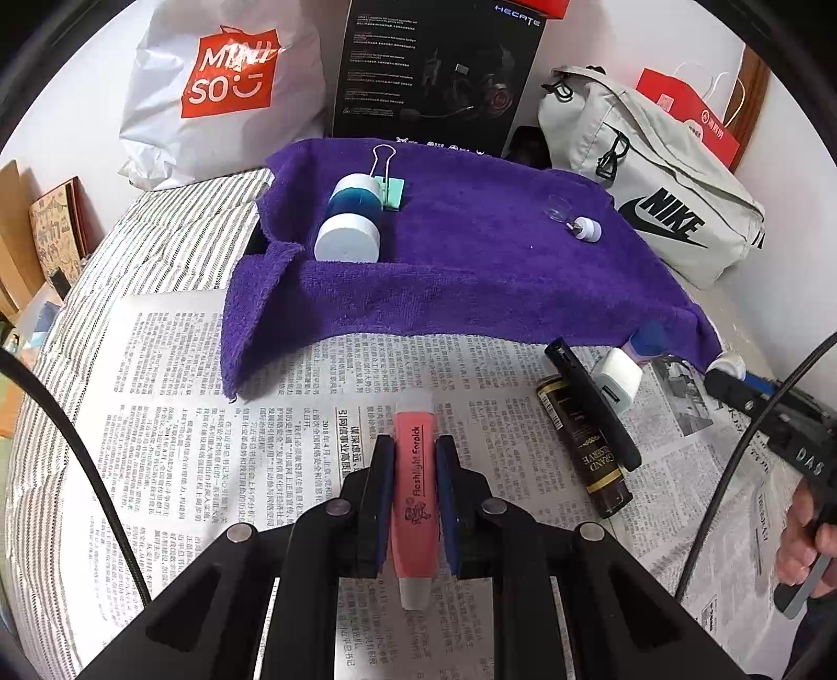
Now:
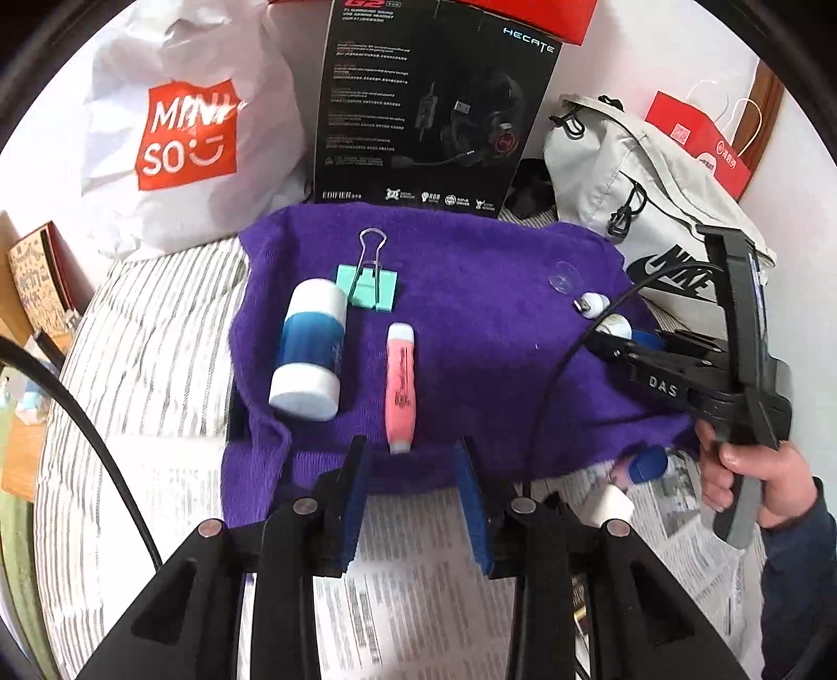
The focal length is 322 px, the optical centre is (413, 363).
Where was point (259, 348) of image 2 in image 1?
[283, 210]
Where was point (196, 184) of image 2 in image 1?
[234, 114]
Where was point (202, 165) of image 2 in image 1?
[242, 97]
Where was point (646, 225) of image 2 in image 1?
[632, 170]
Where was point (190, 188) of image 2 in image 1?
[227, 117]
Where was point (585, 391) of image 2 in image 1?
hidden
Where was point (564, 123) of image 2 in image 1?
[555, 90]
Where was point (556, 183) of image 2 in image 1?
[550, 142]
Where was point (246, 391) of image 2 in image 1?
[267, 229]
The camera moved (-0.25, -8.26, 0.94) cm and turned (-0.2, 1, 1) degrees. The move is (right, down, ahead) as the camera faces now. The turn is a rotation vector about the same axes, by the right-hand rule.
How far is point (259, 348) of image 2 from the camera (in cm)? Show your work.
Match in image 1: (283, 210)
Lens distortion: too large to triangulate
Estimated depth ≈ 15.5 cm
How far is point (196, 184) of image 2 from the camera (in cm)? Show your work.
Match in image 1: (234, 114)
Lens distortion: too large to triangulate
Estimated depth ≈ 17.1 cm
